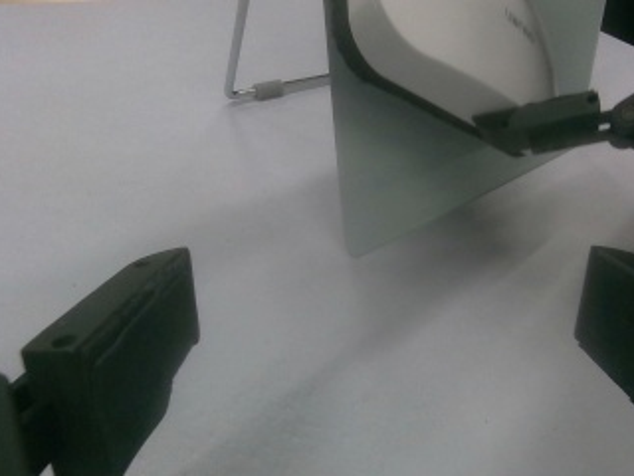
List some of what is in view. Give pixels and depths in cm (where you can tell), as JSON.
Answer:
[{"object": "board", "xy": [401, 167], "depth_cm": 19.6}, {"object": "eraser", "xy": [450, 48], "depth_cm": 14.1}, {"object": "thin wire stand", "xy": [234, 60]}]

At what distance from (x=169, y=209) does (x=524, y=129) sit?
0.16 m

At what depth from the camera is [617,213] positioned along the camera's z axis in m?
0.25

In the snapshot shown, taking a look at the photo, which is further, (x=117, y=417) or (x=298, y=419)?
(x=298, y=419)

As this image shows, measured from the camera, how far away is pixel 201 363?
0.512ft

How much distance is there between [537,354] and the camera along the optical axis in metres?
0.17

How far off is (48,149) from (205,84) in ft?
0.35

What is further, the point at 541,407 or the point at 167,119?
the point at 167,119

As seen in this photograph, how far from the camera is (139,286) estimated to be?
0.08 meters

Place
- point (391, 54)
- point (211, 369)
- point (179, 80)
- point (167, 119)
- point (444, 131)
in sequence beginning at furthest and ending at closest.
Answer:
point (179, 80) > point (167, 119) > point (444, 131) > point (211, 369) > point (391, 54)

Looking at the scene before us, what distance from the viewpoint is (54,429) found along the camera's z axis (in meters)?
0.06

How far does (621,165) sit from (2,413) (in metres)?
0.35

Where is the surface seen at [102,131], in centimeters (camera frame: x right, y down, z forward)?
(-11.7, -5.8, 24.3)

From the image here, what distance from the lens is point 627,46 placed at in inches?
19.22

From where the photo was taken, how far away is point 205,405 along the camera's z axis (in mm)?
146

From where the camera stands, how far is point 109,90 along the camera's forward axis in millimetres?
272

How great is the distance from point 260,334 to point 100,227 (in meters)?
0.09

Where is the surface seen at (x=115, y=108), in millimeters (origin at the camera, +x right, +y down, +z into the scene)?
(-118, -76, 260)
